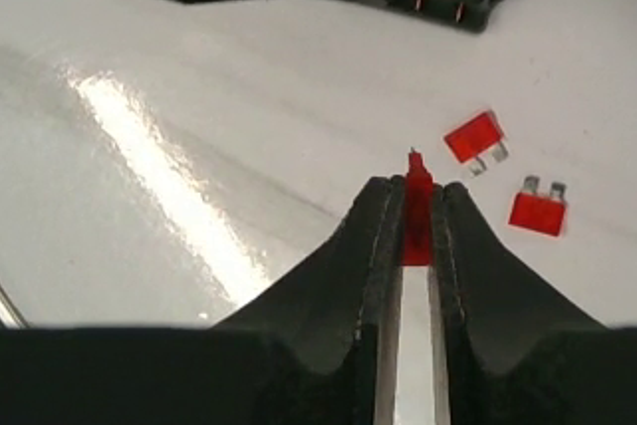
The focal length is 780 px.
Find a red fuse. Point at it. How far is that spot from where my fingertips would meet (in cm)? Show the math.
Where the fingertips would meet: at (400, 197), depth ≈ 14.9 cm
Red fuse: at (536, 211), depth ≈ 28.6 cm
Forward = object depth - fingertip depth = 28.6 - 14.9 = 13.7 cm
Right of the fingertips ≈ 4.5 cm
Down from the fingertips ≈ 2.2 cm
Distance = sqrt(forward^2 + right^2 + down^2) = sqrt(13.7^2 + 4.5^2 + 2.2^2) = 14.6 cm
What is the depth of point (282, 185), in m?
0.306
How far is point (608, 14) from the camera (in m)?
0.287
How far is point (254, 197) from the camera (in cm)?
30.7
